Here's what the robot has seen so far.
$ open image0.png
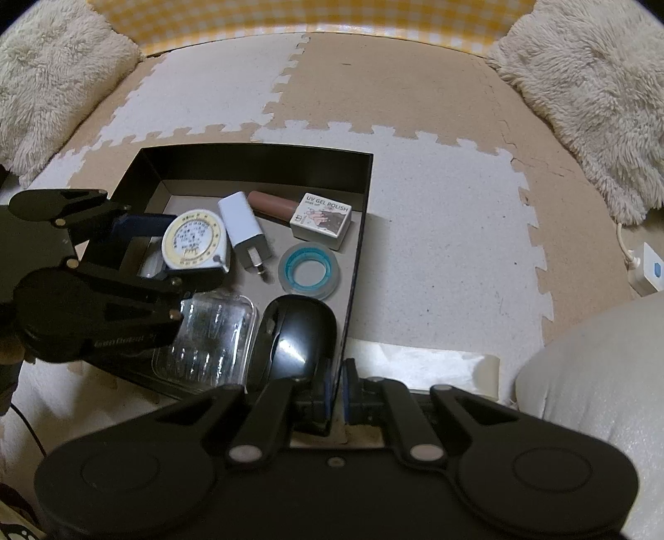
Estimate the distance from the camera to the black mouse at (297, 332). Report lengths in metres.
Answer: around 0.18 m
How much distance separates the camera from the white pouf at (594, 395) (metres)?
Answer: around 0.12 m
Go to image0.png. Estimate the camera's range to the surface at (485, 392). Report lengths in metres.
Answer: around 0.19 m
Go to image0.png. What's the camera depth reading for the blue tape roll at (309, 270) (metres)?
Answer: around 0.23 m
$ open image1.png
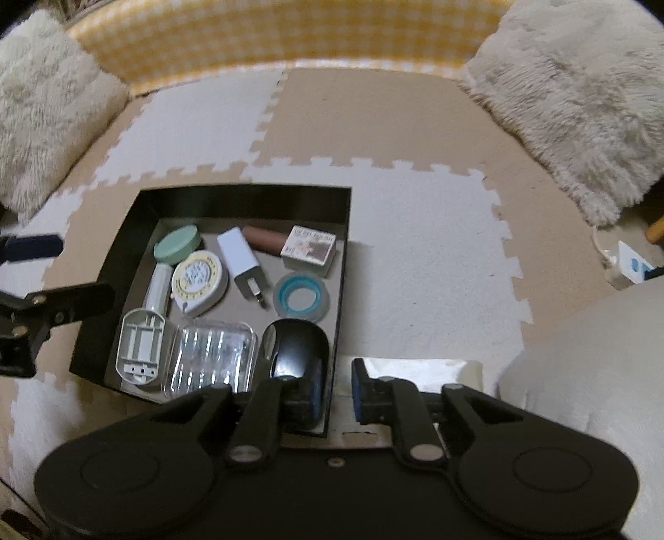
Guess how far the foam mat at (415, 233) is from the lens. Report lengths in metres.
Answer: around 0.29 m
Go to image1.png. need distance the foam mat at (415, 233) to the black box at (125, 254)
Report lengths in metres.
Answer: around 0.27 m
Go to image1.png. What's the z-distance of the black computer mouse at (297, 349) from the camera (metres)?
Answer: around 0.21 m
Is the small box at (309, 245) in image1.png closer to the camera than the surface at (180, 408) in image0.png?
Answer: nope
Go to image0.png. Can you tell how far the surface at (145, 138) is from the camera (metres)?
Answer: around 0.30 m
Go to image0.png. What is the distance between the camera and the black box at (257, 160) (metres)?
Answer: around 0.21 m
